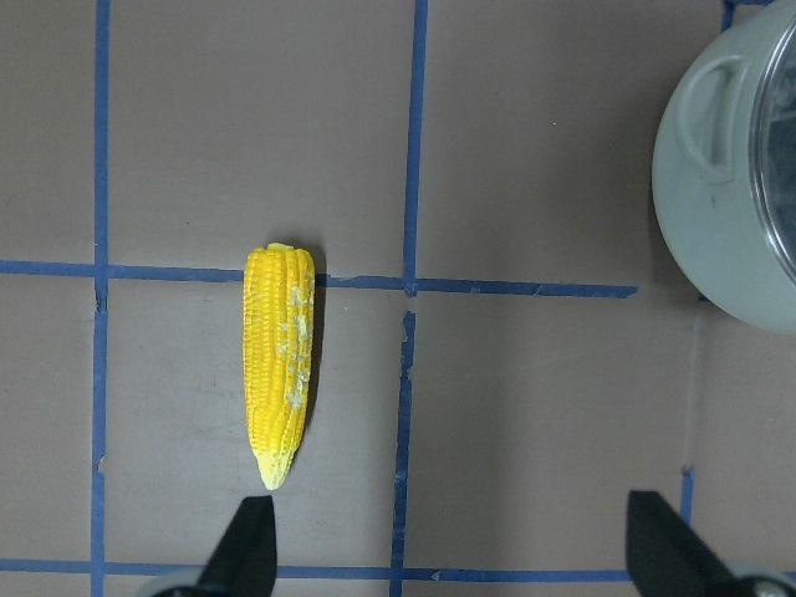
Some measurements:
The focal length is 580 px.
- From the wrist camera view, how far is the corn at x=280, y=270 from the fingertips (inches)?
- The fingertips are 11.0 inches from the corn.
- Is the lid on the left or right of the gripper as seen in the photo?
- I'm going with right.
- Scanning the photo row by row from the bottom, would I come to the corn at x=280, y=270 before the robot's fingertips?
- No.
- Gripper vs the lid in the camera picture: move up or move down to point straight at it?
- Go up to aim at the lid.
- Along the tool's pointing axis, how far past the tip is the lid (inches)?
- About 7.6 inches along the axis.
